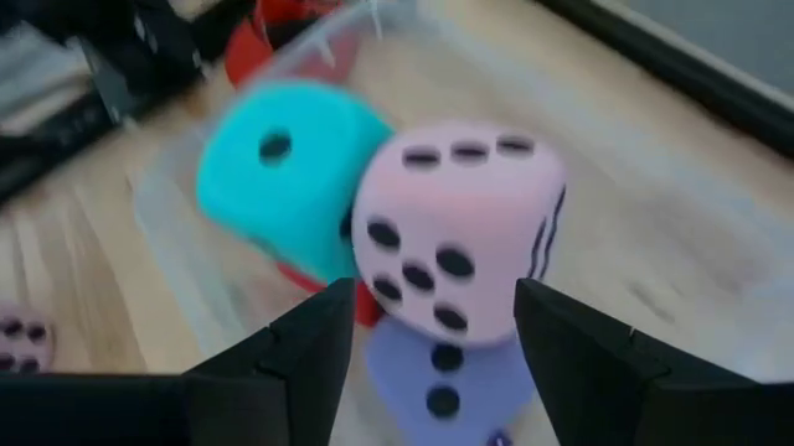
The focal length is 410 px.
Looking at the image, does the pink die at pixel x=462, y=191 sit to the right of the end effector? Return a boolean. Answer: True
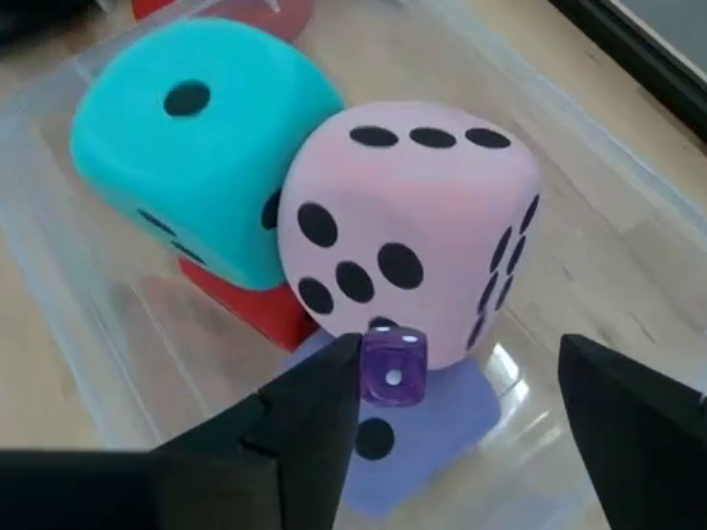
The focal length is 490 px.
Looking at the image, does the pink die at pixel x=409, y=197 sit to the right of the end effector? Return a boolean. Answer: False
